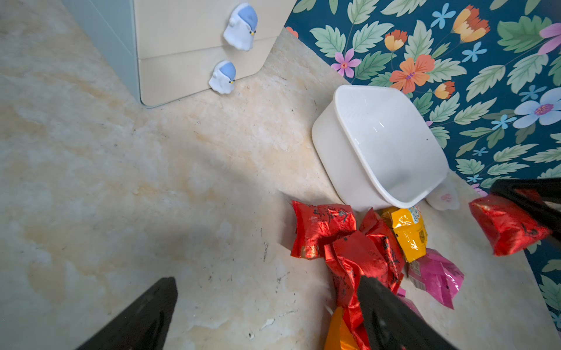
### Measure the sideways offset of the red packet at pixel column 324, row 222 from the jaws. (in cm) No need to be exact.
right 5

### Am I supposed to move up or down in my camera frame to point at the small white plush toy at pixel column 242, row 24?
up

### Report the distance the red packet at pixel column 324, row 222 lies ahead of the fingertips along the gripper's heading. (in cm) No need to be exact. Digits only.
9

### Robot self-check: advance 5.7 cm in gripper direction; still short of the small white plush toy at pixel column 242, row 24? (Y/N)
Y.

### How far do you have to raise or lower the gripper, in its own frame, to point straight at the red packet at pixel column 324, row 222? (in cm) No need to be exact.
down 4

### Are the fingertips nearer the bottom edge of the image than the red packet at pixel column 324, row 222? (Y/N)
Y.

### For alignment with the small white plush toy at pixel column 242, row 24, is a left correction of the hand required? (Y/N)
Y.

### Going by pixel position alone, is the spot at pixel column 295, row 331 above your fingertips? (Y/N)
N.

